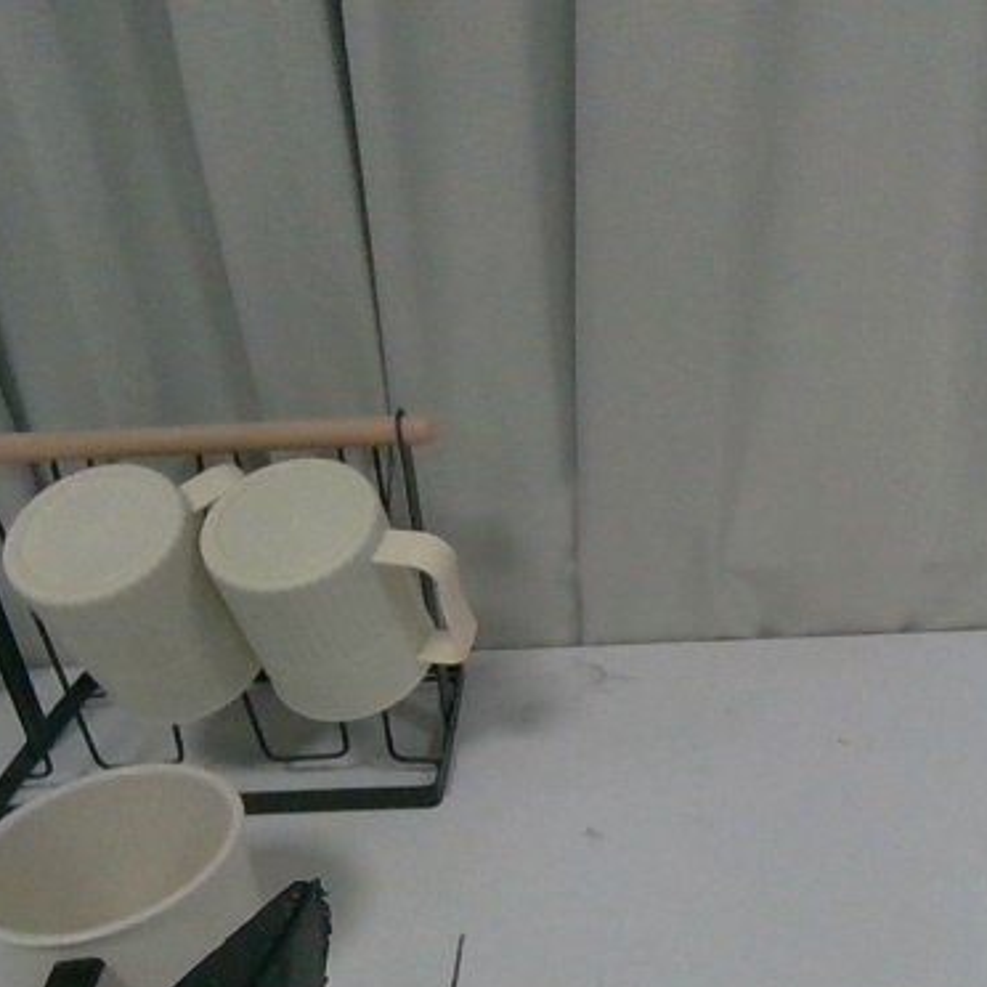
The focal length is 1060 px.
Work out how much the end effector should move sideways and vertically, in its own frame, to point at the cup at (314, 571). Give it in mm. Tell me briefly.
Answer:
Shift 135 millimeters left and 114 millimeters down.
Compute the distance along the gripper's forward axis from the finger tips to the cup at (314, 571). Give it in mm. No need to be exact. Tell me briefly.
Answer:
It's 304 millimeters.
